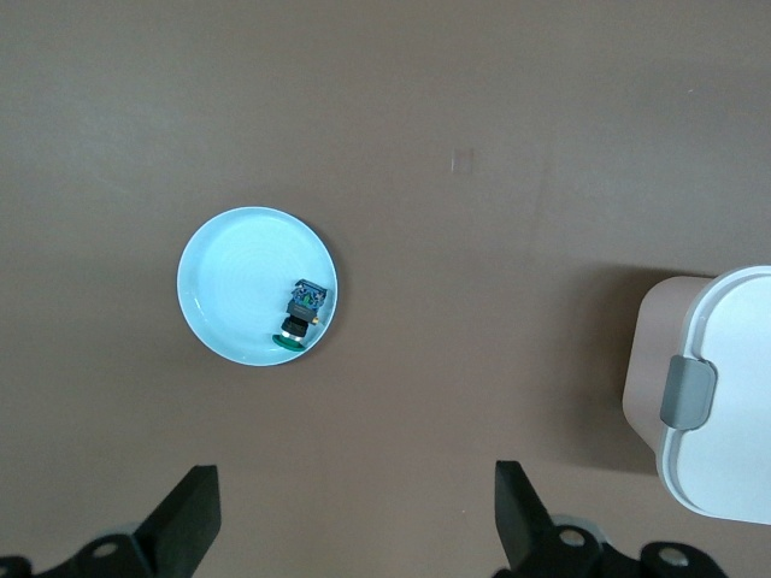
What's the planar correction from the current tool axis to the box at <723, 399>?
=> Move 30.5 centimetres right and 5.2 centimetres down.
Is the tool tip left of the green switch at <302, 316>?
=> no
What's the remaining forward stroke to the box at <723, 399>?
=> The box at <723, 399> is 24.2 centimetres ahead.
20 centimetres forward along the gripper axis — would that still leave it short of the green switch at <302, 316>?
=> yes
